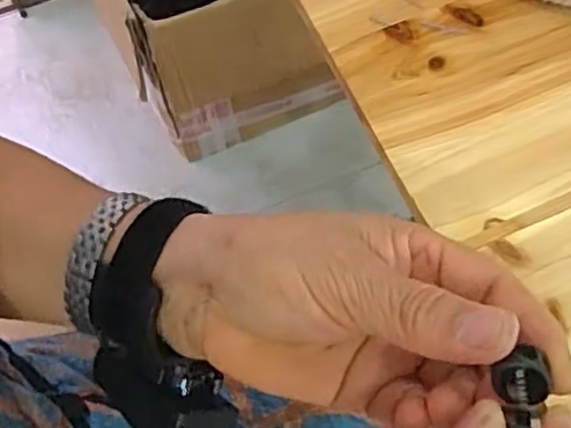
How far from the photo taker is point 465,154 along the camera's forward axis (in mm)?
360

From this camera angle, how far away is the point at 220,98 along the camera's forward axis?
105.6cm

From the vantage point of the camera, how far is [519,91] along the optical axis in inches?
14.75

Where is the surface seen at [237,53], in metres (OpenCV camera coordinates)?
(-0.070, -0.235, 0.984)

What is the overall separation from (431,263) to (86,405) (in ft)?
0.875

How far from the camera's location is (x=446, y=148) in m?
0.362

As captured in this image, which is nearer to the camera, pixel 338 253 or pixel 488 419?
pixel 488 419

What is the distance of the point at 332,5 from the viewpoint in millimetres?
406

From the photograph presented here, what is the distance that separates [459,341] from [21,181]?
0.705 feet

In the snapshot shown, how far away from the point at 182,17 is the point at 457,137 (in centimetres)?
62.5

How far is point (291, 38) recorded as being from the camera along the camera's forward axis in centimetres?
97.5

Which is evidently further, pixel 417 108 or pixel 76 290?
pixel 417 108

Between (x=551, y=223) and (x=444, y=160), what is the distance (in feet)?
0.200

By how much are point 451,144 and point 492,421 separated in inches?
7.61

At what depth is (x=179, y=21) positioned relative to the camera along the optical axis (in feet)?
2.973

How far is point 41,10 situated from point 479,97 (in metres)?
1.252

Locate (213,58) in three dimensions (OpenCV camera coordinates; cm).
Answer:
(-10.4, -22.6, 97.8)

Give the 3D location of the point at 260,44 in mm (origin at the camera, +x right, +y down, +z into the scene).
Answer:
(-36, -246, 974)

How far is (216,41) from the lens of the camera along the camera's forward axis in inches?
37.40

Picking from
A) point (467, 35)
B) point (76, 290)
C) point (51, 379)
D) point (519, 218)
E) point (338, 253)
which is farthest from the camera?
point (51, 379)

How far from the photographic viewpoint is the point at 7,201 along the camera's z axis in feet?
1.019

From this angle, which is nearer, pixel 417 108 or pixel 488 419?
pixel 488 419

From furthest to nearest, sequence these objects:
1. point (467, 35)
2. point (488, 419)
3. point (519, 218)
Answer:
point (467, 35) → point (519, 218) → point (488, 419)
